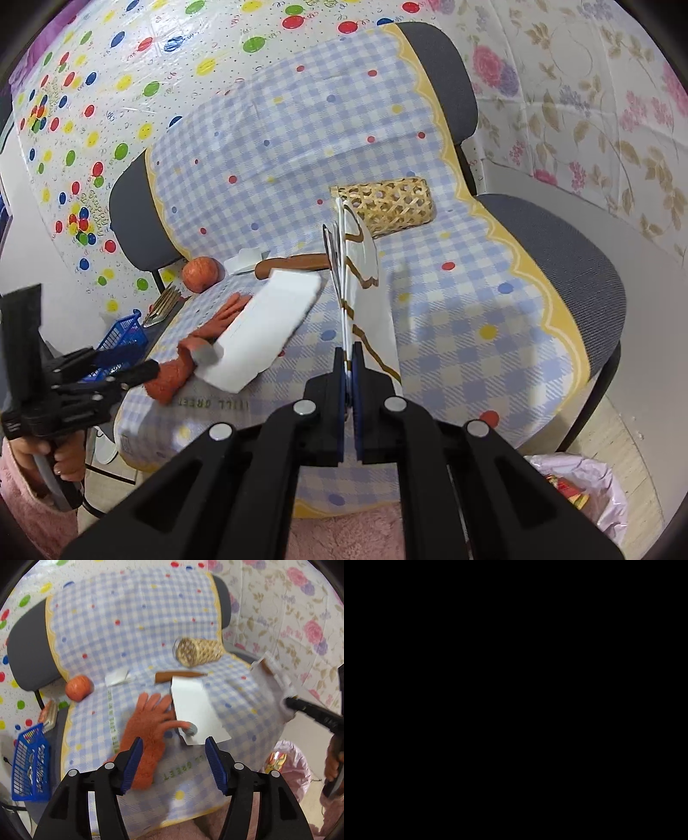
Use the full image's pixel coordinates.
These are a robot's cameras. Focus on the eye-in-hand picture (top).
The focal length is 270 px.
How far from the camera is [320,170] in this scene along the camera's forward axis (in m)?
0.41

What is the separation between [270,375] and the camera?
0.738 feet

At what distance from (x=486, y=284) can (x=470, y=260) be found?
46 millimetres

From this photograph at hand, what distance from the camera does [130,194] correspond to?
444 millimetres

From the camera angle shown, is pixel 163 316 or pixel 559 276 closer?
pixel 559 276

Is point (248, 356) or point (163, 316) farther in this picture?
point (163, 316)

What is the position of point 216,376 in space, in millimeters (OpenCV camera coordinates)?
(-129, 87, 236)

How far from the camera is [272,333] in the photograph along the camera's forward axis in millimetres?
268

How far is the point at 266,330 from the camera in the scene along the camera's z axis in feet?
0.90

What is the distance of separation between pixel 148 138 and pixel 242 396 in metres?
0.66

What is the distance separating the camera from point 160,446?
0.22m

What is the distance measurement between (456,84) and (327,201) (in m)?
0.31

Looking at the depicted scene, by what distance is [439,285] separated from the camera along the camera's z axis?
25.0 centimetres

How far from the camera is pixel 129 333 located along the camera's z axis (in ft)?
1.24

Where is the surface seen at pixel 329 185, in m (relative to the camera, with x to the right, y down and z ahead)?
(-0.024, -0.179, 0.426)

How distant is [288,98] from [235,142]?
0.12m

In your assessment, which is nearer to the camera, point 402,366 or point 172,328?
point 402,366

